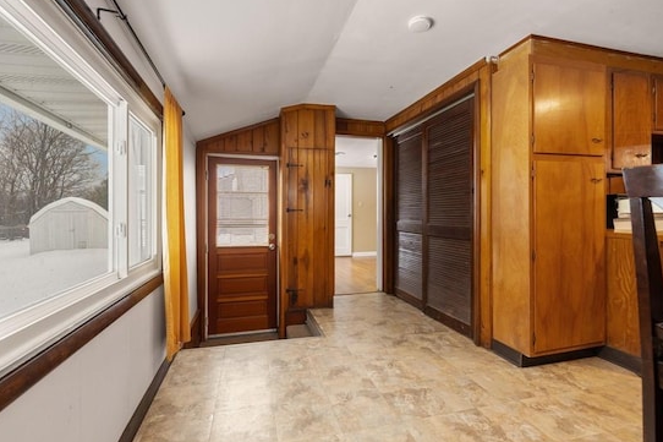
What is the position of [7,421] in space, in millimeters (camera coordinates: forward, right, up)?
(755, -834, -517)

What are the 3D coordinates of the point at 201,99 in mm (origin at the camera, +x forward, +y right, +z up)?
(2659, -1156, 1071)

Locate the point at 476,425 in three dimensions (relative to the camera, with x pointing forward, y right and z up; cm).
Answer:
(154, 75, -106)

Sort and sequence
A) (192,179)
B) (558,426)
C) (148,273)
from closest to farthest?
(558,426)
(148,273)
(192,179)

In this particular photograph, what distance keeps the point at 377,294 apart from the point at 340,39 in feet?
9.97

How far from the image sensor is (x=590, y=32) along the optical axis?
81.2 inches

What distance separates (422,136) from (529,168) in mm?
1470

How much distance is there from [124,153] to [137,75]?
439mm

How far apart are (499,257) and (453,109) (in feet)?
4.76

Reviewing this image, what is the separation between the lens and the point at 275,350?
2417 millimetres

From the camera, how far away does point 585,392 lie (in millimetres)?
1838

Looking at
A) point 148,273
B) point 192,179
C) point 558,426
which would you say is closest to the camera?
point 558,426

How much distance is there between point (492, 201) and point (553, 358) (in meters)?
1.22

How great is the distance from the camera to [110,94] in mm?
1537

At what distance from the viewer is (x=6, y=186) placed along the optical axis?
0.91m

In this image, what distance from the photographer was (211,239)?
3786 mm

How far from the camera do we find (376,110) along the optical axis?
368 cm

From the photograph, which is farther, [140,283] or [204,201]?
[204,201]

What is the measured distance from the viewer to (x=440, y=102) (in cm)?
297

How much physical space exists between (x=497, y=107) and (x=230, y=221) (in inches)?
123

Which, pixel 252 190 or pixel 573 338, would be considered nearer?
pixel 573 338

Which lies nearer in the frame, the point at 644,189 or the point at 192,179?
the point at 644,189

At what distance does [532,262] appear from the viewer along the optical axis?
6.94 feet
